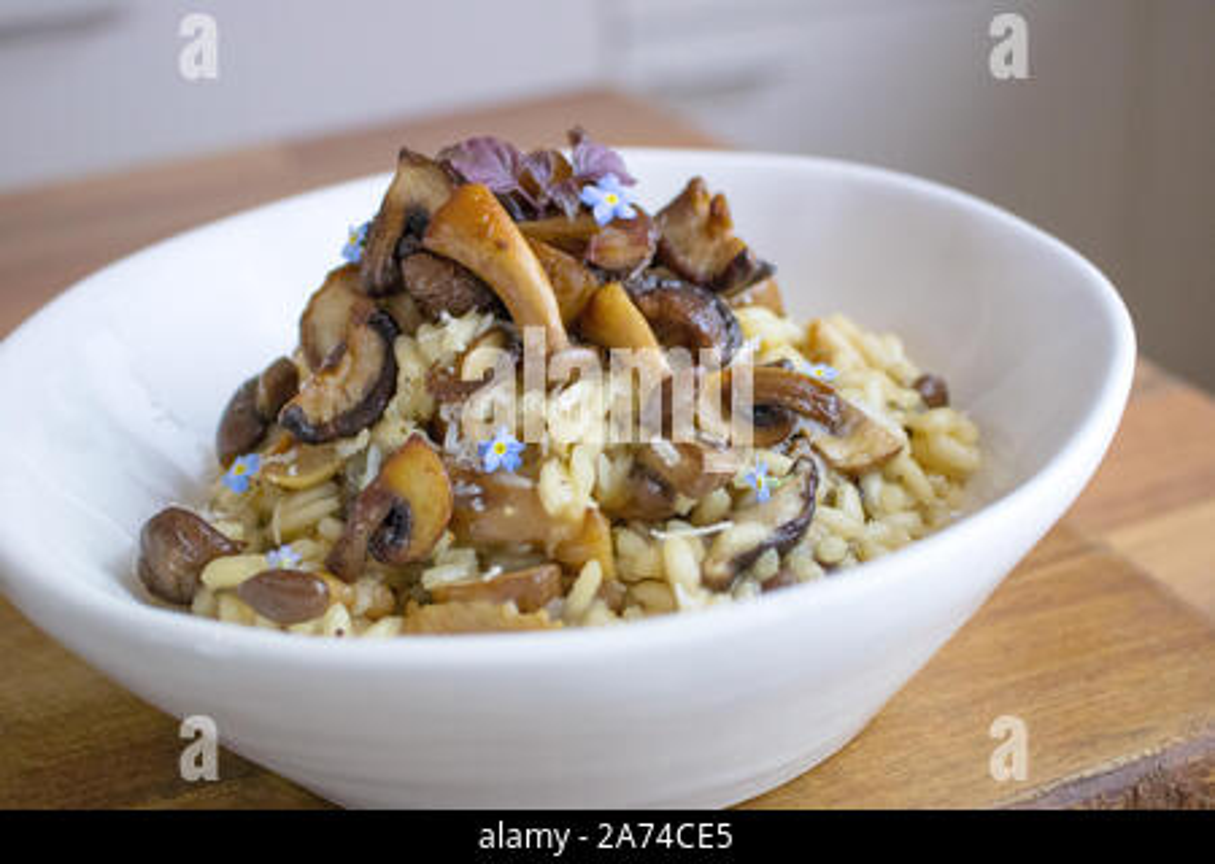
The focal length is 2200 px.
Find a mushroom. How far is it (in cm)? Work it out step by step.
Pixel: (822, 414)
Edge pixels: (714, 373), (892, 457)
Size in pixels = sqrt((892 - 714)**2 + (457 - 373)**2) = 197 px
True size ~ 4.0 cm
Depth = focal length * true size / size in pixels = 2200 * 4.0 / 197 = 44.7 cm
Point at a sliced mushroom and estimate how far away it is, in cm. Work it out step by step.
Pixel: (498, 257)
Edge pixels: (449, 201), (568, 341)
Size in pixels = sqrt((568 - 449)**2 + (341 - 201)**2) = 184 px
True size ~ 3.6 cm
Depth = focal length * true size / size in pixels = 2200 * 3.6 / 184 = 43.0 cm
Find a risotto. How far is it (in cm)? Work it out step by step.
Pixel: (552, 422)
Edge pixels: (147, 527), (940, 382)
Size in pixels = sqrt((940 - 147)**2 + (527 - 382)**2) = 806 px
True size ~ 15.9 cm
Depth = focal length * true size / size in pixels = 2200 * 15.9 / 806 = 43.4 cm
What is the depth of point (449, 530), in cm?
41.9
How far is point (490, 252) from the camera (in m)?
0.429
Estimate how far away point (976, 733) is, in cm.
42.4
